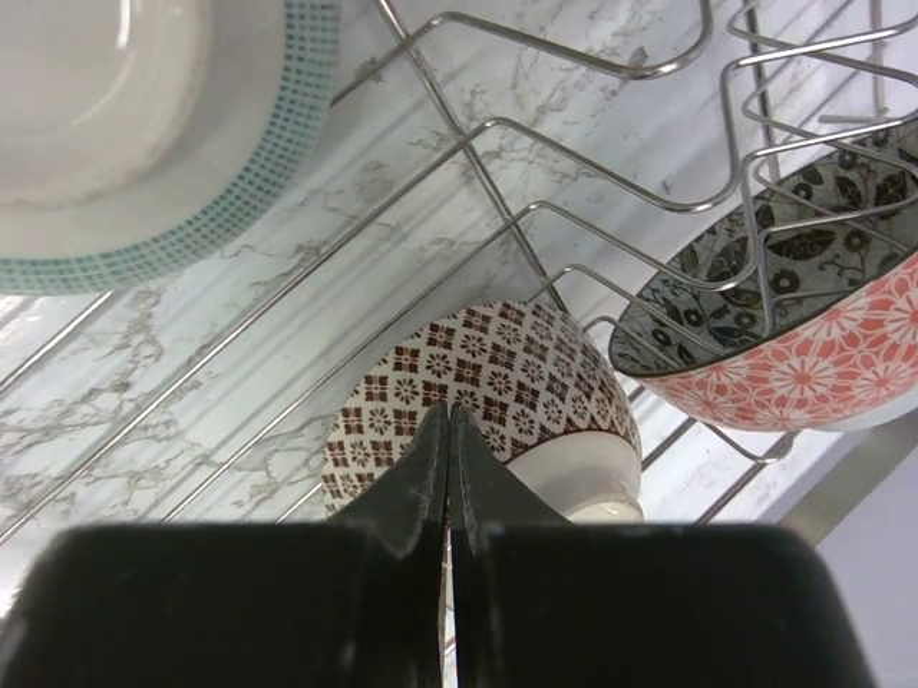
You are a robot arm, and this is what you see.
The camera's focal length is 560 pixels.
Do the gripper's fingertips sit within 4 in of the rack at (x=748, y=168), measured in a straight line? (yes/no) no
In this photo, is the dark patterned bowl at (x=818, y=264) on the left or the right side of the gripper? right
